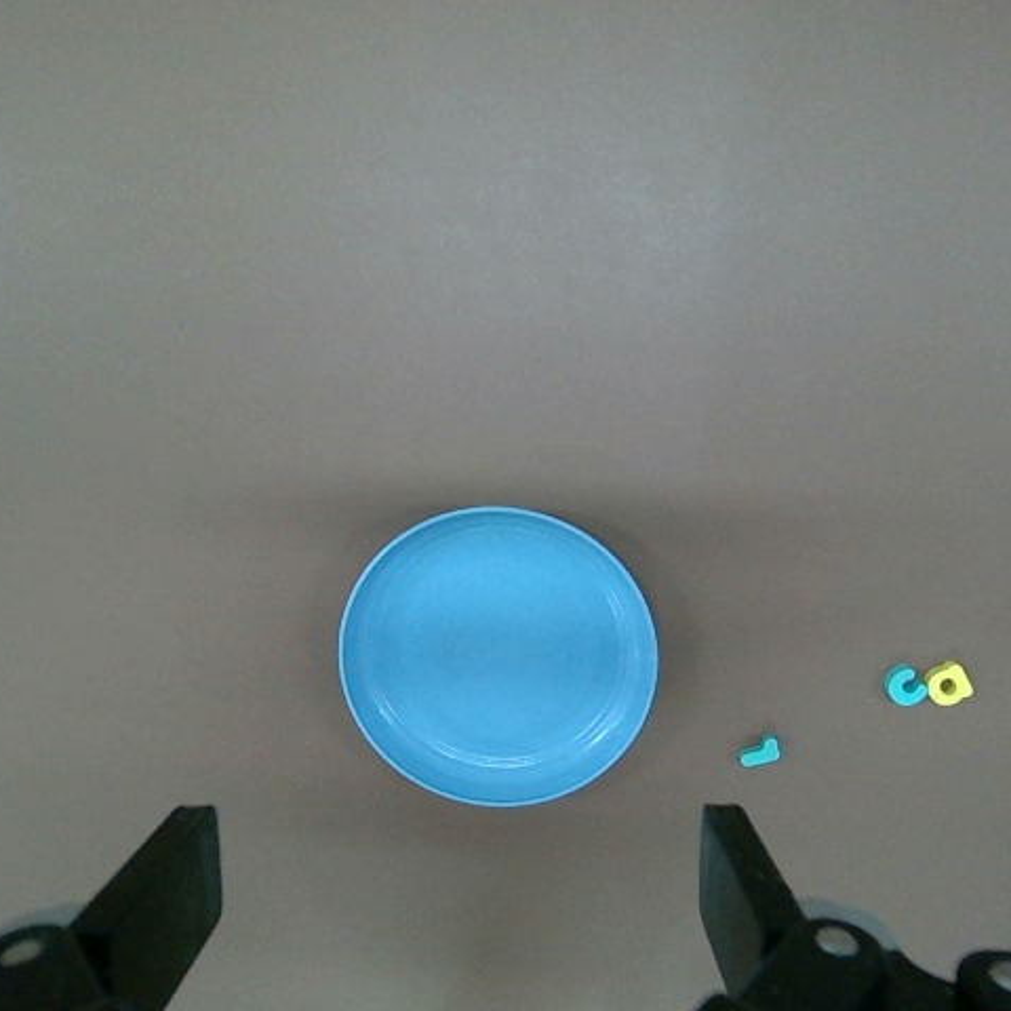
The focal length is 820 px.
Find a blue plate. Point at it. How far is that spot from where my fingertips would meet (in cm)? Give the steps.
Where the fingertips would meet: pixel (462, 823), depth ≈ 16.4 cm
Blue plate: pixel (496, 632), depth ≈ 52.0 cm
Forward = object depth - fingertip depth = 52.0 - 16.4 = 35.6 cm
Right of the fingertips ≈ -0.1 cm
Down from the fingertips ≈ 1.3 cm
Straight-line distance = sqrt(forward^2 + right^2 + down^2) = sqrt(35.6^2 + (-0.1)^2 + 1.3^2) = 35.6 cm
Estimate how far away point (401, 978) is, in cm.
58.4
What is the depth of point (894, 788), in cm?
53.4
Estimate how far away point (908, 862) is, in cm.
54.4
